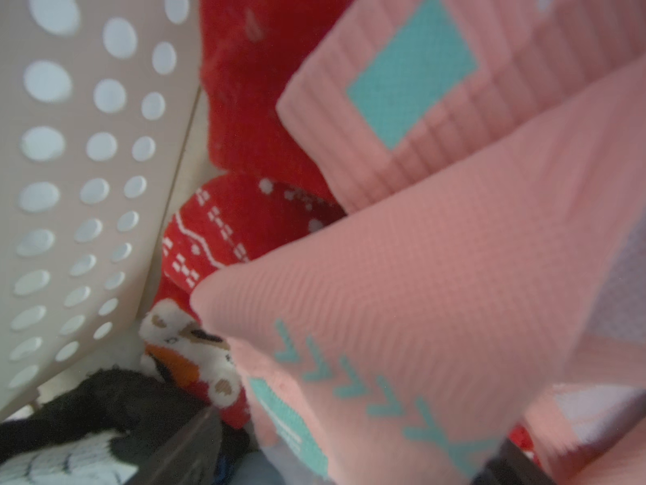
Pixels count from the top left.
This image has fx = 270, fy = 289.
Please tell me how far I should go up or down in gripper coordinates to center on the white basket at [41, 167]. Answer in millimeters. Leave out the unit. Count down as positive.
-75
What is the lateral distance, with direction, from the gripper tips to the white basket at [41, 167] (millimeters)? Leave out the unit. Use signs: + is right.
-83
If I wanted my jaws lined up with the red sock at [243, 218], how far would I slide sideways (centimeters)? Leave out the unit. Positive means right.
-3.7
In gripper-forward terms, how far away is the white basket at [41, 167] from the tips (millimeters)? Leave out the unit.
14
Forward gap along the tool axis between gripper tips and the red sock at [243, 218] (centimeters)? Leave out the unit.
3.4
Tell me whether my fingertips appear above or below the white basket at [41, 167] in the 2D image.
below
